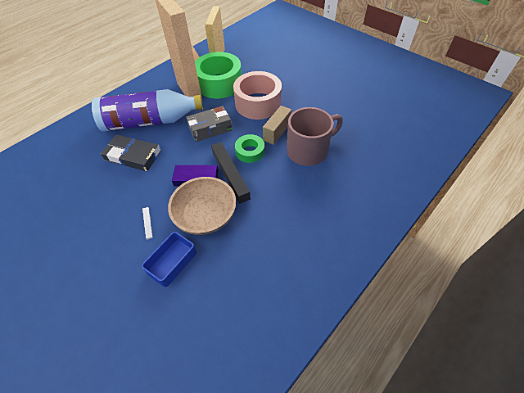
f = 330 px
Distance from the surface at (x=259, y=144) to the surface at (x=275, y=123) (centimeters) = 5.4
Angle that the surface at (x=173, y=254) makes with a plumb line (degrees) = 90
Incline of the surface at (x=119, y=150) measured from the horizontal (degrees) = 0
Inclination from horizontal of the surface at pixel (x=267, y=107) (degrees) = 90
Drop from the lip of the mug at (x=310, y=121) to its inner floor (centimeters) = 6.8
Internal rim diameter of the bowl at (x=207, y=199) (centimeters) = 10.3
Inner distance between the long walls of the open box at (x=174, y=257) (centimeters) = 4.1
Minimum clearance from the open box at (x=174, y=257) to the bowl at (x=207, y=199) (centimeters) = 0.7
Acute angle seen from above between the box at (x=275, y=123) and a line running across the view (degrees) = 59
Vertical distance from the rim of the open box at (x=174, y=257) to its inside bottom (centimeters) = 2.3
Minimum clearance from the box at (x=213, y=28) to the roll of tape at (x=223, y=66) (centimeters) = 0.8
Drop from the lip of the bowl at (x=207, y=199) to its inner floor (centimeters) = 2.5
